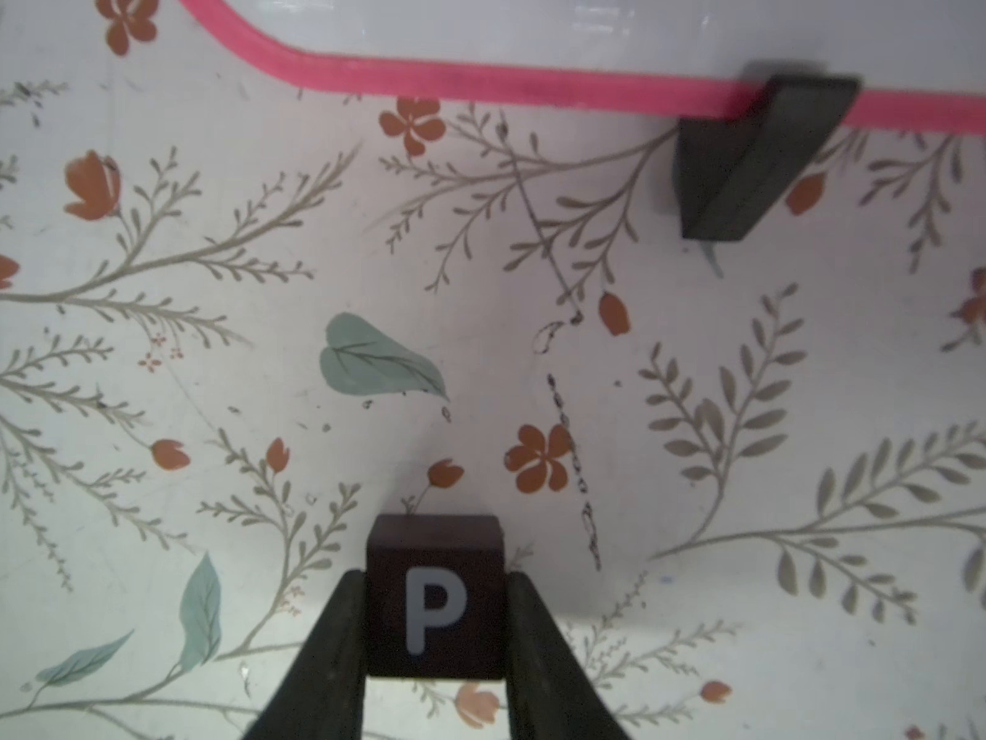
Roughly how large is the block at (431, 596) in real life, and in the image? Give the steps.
True size ≈ 2.9 cm
Endpoints: (367, 596), (505, 598)
Apparent size = √((505 − 367)² + (598 − 596)²) = 138 px
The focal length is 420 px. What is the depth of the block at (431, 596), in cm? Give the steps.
Depth = focal length × true size / apparent size = 420 × 2.9 / 138 = 8.8 cm
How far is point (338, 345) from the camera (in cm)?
10.2
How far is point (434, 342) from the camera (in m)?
0.101
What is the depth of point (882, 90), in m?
0.071
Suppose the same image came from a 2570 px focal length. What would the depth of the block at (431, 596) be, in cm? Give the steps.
Depth = focal length × true size / apparent size = 2570 × 2.9 / 138 = 54.0 cm
